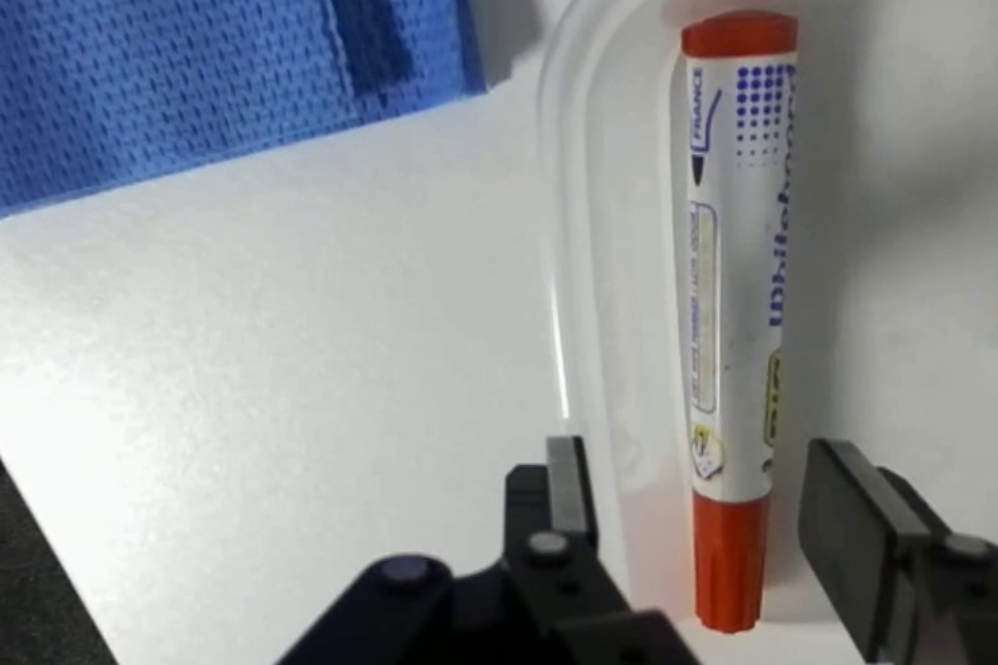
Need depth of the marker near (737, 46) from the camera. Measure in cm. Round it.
18 cm
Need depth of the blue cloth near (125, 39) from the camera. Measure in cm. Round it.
21 cm
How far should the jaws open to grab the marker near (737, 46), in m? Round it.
0.02 m
